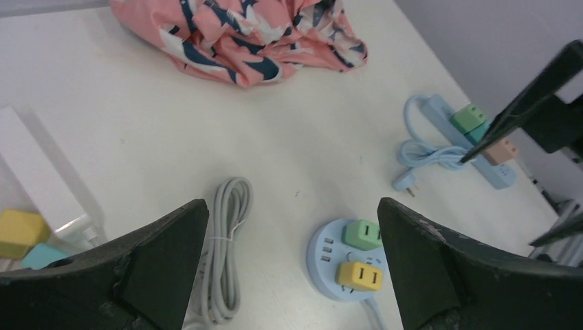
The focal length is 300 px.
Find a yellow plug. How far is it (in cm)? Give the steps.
Position in the image: (359, 276)
Endpoints: (337, 269), (380, 283)
Size in the image = √((380 - 337)² + (283 - 269)²) = 45 px
True size ≈ 5.3 cm
Depth = focal length · true size / size in the image = 300 · 5.3 / 45 = 35.3 cm
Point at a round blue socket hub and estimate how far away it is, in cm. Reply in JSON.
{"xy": [328, 254], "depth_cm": 38.8}
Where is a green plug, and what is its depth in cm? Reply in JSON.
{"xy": [361, 235], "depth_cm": 36.3}
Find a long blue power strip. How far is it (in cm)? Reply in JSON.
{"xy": [438, 111], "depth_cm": 57.9}
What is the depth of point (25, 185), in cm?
28.8
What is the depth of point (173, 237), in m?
0.107
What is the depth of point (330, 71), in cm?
56.0
